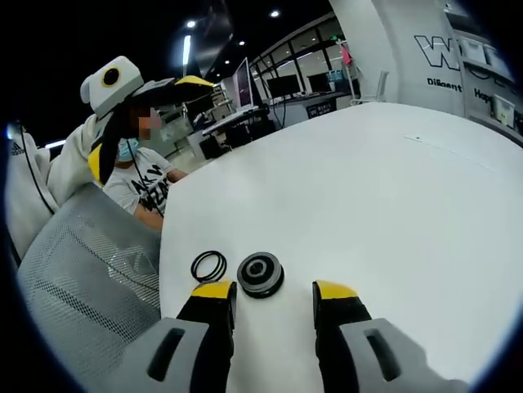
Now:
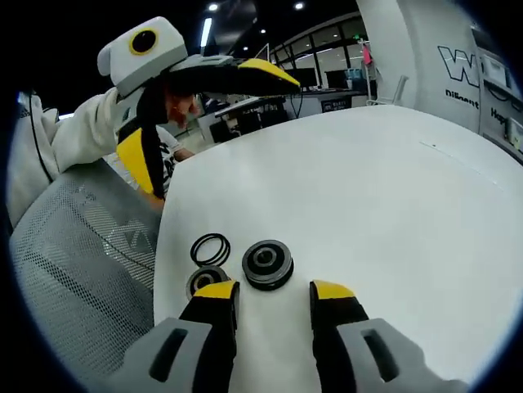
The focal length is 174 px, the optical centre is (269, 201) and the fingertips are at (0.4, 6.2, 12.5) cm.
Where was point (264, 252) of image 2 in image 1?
[255, 264]
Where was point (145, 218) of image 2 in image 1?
[145, 241]
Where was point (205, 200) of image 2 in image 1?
[200, 217]
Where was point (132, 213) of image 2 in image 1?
[131, 237]
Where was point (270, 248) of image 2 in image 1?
[261, 260]
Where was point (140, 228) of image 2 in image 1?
[142, 251]
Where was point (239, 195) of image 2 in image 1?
[231, 210]
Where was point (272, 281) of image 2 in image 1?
[265, 290]
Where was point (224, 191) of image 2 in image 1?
[217, 208]
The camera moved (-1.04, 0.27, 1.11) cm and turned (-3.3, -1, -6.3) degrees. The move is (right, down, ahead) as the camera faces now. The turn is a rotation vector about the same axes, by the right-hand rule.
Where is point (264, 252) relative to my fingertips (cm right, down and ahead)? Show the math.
In image 1: (255, 264)
Lens distortion: small
Corrected for the turn = (255, 264) rotated by (3.3, 1, 6.3) degrees = (252, 251)
Disparity in x = 252 - 264 = -12 px
Pixels from centre = 252 - 269 = -17 px
Depth = (focal length * move right - pixels from centre * move ahead) / disparity = (174 * (-1.04) - (-17) * 1.11) / (-12) = (-180.96 - (-18.87)) / (-12) = -162.09 / (-12) = 13.5 cm
Right of the camera = (x - centre x) * depth / focal length = (264 - 269) * 13.5 / 174 = -0.4 cm
Down from the camera = (y - centre y) * depth / focal length = (252 - 201) * 13.5 / 174 = 4.0 cm
From the fingertips = (right, down, depth) - fingertips = (-0.4, 4.0, 13.5) - (0.4, 6.2, 12.5) = (-0.8, -2.2, 1.0) cm
Would the fingertips close on that exact spot? no
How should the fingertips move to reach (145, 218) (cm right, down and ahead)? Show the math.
In image 1: (145, 241)
Lens distortion: too large to triangulate
Depth ≈ 25.4 cm
Right of the camera ≈ -22.2 cm
Down from the camera ≈ 3.0 cm
From the fingertips = (right, down, depth) - fingertips = (-22.2, 3.0, 25.4) - (0.4, 6.2, 12.5) = (-22.6, -3.2, 12.9) cm
Would the fingertips close on that exact spot? no
